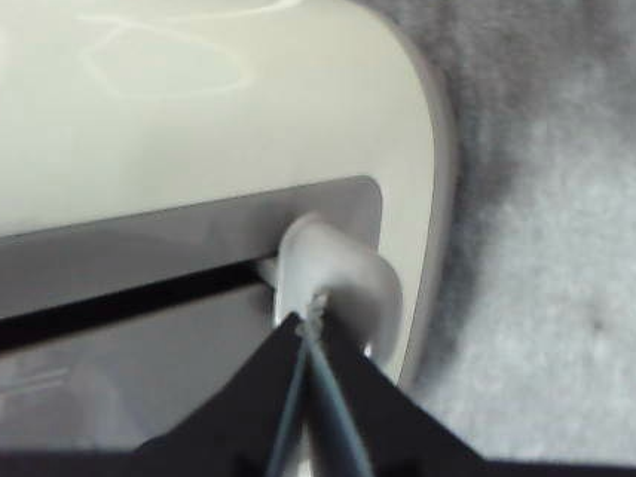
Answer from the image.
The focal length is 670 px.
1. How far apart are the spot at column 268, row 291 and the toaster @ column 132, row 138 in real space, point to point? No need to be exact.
5 cm
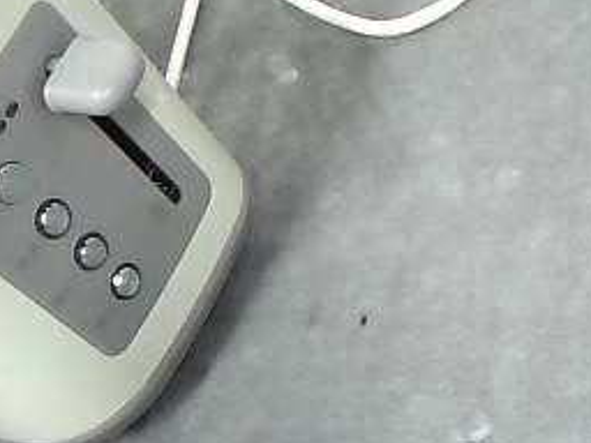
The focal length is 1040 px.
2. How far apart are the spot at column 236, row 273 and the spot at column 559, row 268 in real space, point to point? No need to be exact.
15 cm
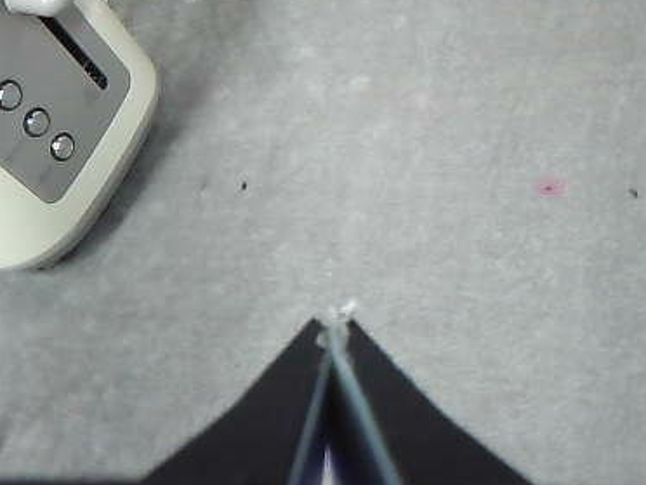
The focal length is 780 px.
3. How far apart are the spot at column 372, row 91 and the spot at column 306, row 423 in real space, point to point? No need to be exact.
34 cm
